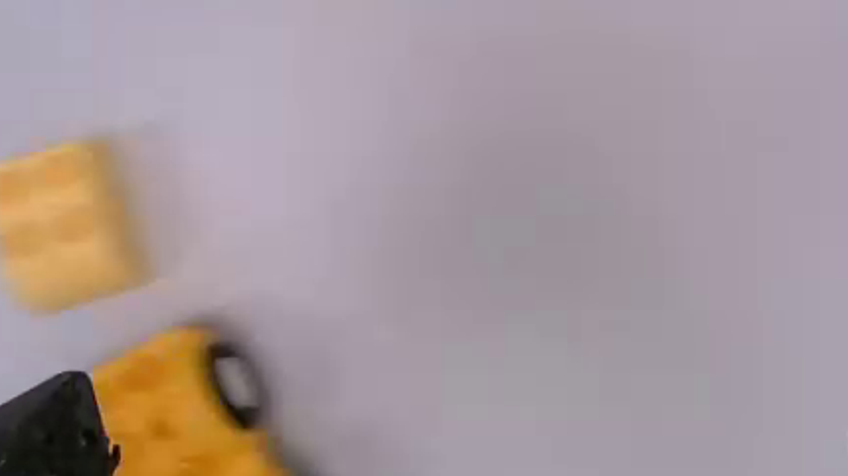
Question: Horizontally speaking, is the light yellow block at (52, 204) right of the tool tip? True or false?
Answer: false

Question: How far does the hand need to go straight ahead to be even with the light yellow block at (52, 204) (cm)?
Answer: approximately 11.5 cm

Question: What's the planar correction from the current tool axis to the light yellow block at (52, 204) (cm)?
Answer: left: 12.0 cm, then down: 4.1 cm

